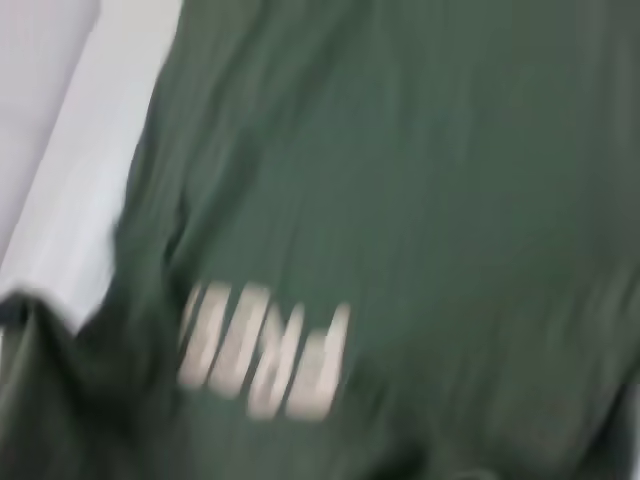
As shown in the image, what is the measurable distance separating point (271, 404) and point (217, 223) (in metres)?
0.163

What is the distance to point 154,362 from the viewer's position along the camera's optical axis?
45.6cm

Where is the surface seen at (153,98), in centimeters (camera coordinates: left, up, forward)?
(17.1, 14.3, 60.6)

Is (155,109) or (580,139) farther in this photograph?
(155,109)

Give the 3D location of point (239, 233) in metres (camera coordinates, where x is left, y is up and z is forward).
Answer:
(0.064, 0.007, 0.448)

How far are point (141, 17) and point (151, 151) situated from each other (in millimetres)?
248

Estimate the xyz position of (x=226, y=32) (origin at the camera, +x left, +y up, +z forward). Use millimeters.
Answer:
(92, 195, 565)

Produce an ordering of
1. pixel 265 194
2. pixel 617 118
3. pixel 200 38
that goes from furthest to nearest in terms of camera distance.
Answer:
pixel 200 38, pixel 265 194, pixel 617 118

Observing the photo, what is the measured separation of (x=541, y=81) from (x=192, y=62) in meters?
0.380

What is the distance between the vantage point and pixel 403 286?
326 millimetres

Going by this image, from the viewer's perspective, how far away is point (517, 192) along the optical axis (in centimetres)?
29.9

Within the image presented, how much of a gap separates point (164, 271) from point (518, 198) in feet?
0.981

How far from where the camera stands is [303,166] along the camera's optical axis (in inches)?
16.65

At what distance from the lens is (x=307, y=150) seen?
42.6cm

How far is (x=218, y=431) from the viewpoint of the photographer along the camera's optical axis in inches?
15.31

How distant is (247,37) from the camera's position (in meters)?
0.535

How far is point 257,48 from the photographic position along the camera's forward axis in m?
0.519

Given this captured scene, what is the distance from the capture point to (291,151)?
1.439 ft

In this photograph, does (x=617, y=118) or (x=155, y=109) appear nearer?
(x=617, y=118)

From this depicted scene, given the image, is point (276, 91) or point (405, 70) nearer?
point (405, 70)

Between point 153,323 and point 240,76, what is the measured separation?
0.721ft

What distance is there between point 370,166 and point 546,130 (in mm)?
112

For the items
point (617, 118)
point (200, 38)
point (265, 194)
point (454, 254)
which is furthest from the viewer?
point (200, 38)
